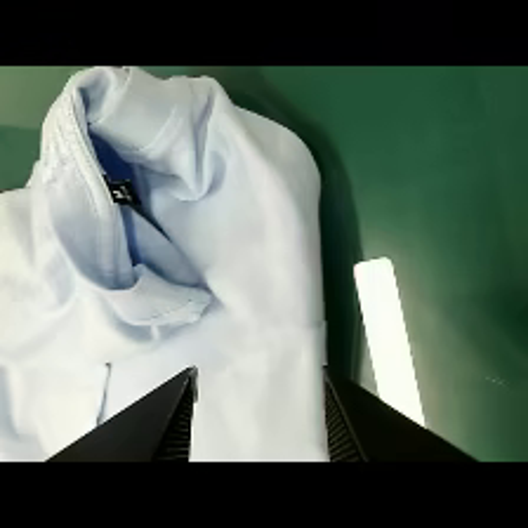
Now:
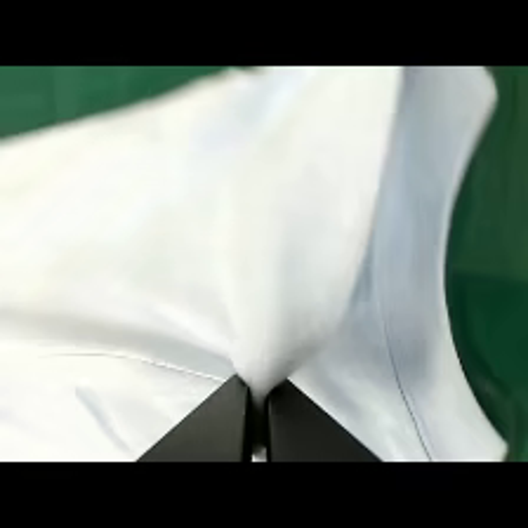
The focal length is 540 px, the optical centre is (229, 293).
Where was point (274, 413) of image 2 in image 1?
on the gripper
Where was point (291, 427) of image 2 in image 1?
on the gripper
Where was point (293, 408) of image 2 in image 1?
on the gripper
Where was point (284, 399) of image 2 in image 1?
on the gripper
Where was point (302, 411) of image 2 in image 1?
on the gripper
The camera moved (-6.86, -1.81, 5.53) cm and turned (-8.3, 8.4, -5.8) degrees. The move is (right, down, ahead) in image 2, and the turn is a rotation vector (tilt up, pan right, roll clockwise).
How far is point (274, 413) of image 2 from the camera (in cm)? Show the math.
Match in image 1: it moves with the camera, so can't triangulate
Estimated depth ~ 15.4 cm
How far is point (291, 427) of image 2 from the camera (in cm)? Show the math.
Match in image 1: it moves with the camera, so can't triangulate
Estimated depth ~ 14.2 cm
